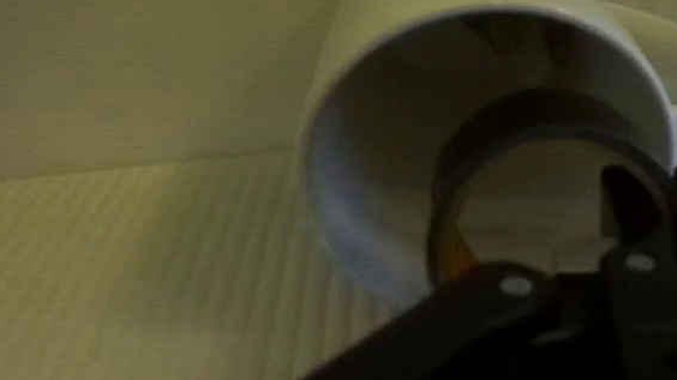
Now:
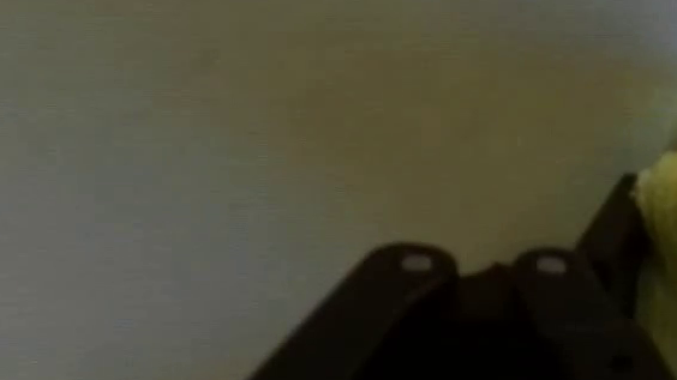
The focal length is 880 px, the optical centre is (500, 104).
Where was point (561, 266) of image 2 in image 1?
on the gripper
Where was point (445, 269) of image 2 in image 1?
on the gripper
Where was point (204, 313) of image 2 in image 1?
out of view
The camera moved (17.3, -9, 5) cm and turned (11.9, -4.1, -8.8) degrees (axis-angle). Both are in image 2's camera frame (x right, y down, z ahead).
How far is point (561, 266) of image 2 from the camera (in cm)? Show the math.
In image 1: it moves with the camera, so can't triangulate
Depth by eye ≈ 12.5 cm
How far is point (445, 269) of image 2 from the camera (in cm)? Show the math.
In image 1: it moves with the camera, so can't triangulate
Depth by eye ≈ 12.2 cm
